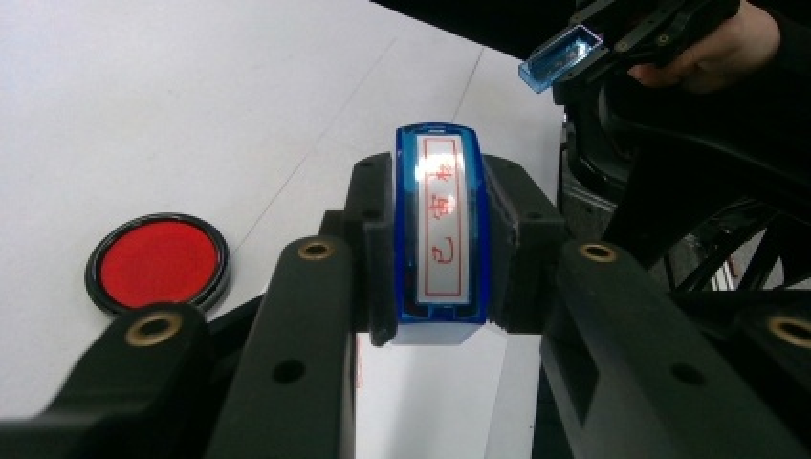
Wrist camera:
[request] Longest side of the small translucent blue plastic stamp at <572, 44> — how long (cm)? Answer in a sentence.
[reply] The span of the small translucent blue plastic stamp at <572, 44> along its longest direction is 5.2cm.
